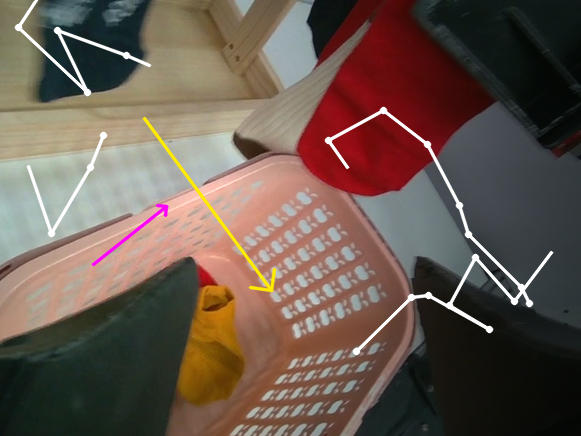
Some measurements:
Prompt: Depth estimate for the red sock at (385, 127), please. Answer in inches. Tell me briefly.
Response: Roughly 8.1 inches.

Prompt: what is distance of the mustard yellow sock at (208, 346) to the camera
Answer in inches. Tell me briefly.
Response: The depth is 14.3 inches.

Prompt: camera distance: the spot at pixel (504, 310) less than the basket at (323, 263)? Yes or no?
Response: Yes.

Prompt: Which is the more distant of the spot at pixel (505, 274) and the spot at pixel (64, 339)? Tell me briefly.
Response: The more distant is the spot at pixel (505, 274).

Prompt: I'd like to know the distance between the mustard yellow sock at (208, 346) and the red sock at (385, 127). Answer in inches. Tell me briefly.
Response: Around 10.3 inches.

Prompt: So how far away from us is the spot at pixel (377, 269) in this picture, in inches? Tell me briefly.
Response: About 13.8 inches.

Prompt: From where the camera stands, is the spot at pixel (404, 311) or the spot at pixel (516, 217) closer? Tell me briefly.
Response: The spot at pixel (404, 311), I think.

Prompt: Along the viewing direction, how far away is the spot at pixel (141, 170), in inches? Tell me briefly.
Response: It's 17.6 inches away.

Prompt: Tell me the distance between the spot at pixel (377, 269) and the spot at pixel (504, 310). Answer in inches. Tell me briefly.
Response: approx 10.5 inches

